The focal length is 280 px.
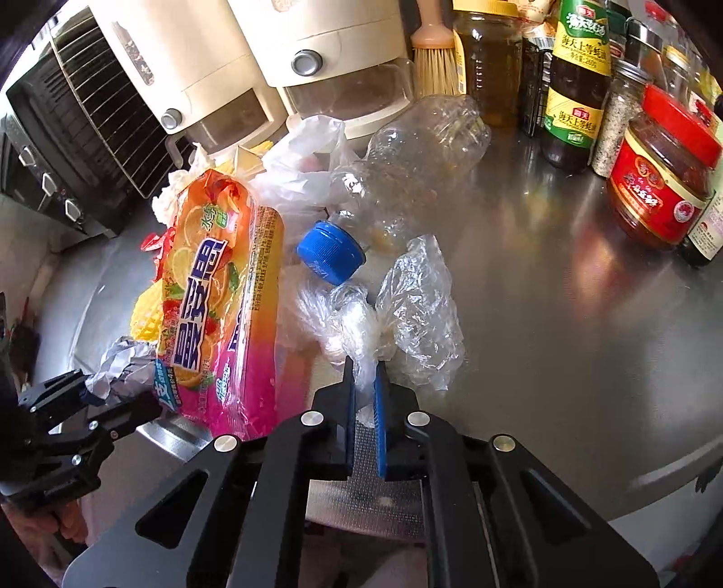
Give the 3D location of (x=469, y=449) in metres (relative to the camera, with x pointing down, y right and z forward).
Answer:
(0.044, 0.032, 0.068)

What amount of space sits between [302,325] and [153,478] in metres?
0.162

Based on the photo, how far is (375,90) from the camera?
8.80 inches

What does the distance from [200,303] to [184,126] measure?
24.6cm

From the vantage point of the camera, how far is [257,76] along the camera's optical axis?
0.766ft

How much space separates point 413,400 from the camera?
0.091 meters

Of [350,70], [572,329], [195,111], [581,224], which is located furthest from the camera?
[195,111]

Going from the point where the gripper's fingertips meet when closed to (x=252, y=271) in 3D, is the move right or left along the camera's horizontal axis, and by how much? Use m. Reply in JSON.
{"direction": "left", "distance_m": 0.057}

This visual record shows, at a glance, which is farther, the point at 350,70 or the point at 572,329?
the point at 350,70

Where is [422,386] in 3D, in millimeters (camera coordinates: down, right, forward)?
(41, 29, 123)

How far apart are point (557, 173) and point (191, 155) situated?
1.427ft

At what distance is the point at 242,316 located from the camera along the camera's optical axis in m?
0.133

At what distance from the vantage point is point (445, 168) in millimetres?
154

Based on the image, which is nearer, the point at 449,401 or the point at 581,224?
the point at 449,401

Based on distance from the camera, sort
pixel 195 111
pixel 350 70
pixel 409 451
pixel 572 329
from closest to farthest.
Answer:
pixel 409 451
pixel 572 329
pixel 350 70
pixel 195 111

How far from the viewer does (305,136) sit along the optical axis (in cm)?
15.0

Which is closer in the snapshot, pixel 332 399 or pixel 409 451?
pixel 409 451

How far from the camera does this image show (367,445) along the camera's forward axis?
117 millimetres

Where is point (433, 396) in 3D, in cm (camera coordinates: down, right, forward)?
(4.7, 3.5, 12.2)

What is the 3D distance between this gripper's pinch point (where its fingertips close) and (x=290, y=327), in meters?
0.045

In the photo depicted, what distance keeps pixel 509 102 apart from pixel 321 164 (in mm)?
196

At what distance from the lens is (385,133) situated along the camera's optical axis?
0.140 metres

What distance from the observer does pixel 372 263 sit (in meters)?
0.164

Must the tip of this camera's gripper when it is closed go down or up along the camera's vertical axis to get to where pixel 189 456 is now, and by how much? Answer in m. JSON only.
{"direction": "down", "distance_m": 0.062}

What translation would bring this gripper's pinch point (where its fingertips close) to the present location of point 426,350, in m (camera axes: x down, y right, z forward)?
(-0.014, 0.027, -0.016)

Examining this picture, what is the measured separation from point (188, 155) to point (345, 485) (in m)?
0.425

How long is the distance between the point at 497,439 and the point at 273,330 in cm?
11.2
